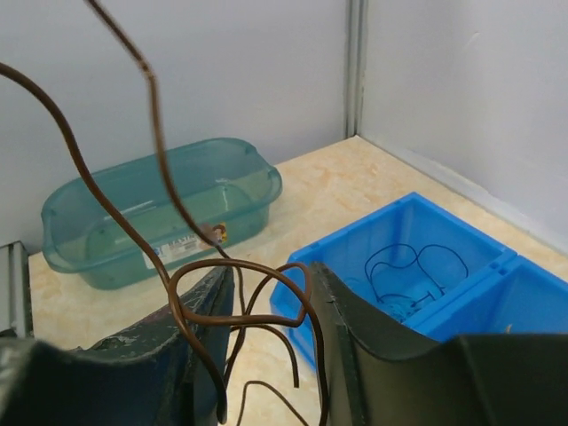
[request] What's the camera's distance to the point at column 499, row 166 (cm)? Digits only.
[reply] 64.5
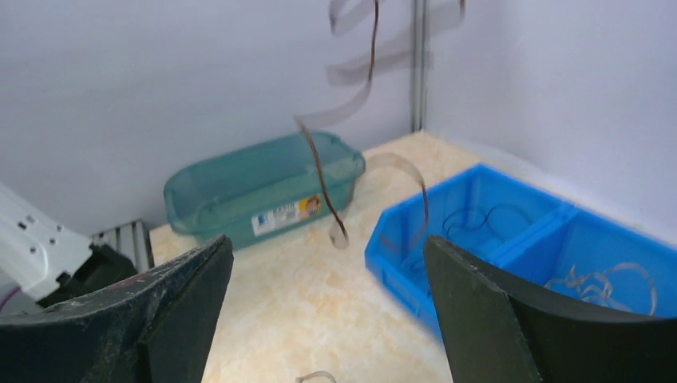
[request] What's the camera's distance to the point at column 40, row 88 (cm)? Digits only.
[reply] 54.2
